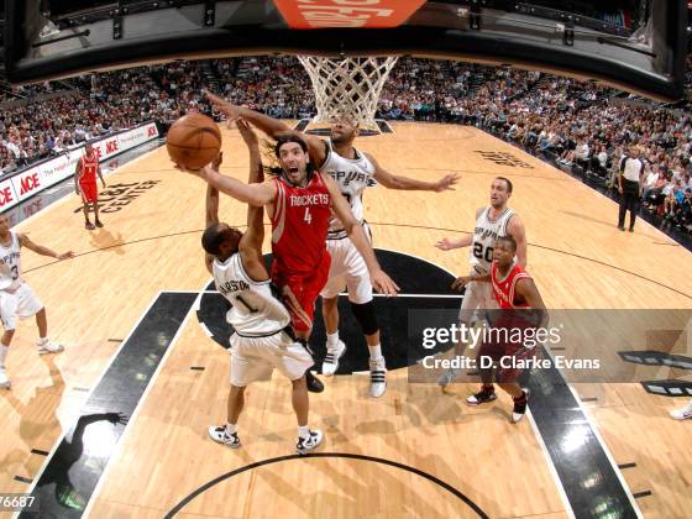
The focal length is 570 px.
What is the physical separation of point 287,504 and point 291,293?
4.61 feet

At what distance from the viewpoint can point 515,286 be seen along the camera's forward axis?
410 centimetres

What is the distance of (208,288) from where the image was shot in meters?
7.19

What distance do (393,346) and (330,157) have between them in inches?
89.4

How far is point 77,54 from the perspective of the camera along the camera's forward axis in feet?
6.22

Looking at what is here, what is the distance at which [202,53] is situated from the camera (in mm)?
1926

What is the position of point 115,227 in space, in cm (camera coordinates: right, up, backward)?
(-389, 53, -961)

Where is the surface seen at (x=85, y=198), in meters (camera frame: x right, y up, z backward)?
(-4.37, 1.03, -9.55)

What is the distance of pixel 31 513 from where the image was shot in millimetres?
3714

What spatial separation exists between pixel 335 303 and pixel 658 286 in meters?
5.00

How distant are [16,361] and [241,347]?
3.06m

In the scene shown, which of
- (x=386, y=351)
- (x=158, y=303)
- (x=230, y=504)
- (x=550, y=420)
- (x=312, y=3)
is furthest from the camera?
(x=158, y=303)

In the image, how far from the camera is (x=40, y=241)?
8971 mm

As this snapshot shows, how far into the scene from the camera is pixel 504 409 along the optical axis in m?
4.90

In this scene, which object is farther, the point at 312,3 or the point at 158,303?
the point at 158,303

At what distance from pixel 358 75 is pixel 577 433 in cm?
867

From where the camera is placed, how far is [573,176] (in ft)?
48.2

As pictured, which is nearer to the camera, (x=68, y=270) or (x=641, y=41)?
(x=641, y=41)

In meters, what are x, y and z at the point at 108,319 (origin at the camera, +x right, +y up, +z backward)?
(-2.67, -0.67, -6.38)

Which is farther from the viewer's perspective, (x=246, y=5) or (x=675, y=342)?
(x=675, y=342)

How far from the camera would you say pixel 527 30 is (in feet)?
6.40

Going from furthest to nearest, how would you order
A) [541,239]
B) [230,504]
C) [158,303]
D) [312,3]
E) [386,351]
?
[541,239]
[158,303]
[386,351]
[230,504]
[312,3]

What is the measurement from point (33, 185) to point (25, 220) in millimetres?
2119
